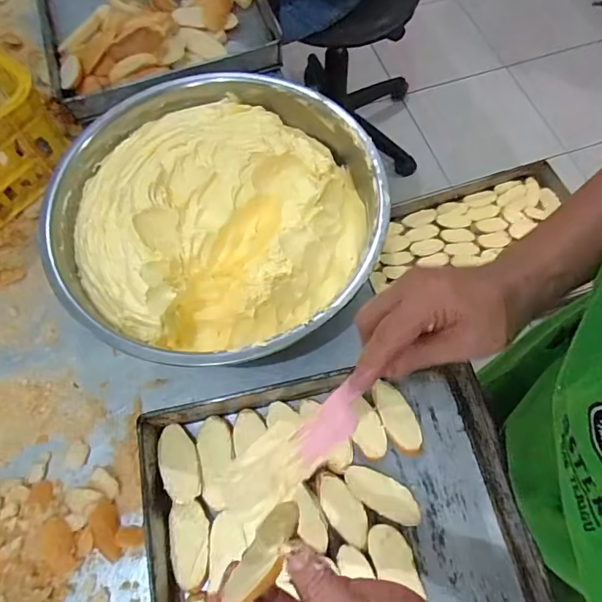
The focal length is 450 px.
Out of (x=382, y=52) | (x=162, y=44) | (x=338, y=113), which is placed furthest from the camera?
(x=382, y=52)

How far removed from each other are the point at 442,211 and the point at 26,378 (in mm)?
1014

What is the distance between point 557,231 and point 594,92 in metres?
1.809

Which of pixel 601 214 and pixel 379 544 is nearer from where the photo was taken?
pixel 601 214

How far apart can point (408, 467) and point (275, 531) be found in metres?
0.271

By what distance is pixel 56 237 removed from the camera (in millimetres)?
489

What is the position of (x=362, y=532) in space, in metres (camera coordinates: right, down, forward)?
(0.065, 0.243, 0.476)

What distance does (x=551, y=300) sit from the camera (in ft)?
0.925

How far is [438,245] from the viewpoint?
1.167 meters

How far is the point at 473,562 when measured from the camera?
478 millimetres

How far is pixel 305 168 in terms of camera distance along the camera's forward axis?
0.559 metres

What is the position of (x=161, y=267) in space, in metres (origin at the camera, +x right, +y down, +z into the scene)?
(-0.148, -0.035, 0.481)

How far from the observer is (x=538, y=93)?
169.7 centimetres

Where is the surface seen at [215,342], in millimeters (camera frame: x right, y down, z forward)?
(-103, 50, 545)

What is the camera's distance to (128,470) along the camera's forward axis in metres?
0.520

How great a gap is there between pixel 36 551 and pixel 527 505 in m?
0.495

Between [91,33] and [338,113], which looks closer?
[338,113]

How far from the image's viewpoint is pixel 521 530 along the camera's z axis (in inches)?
17.40

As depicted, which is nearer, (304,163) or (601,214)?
(601,214)

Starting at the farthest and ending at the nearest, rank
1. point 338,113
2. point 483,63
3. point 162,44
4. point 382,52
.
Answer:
point 483,63 → point 382,52 → point 162,44 → point 338,113

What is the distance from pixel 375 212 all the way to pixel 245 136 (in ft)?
0.601

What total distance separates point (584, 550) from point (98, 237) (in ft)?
1.626

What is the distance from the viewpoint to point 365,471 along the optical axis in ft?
1.631
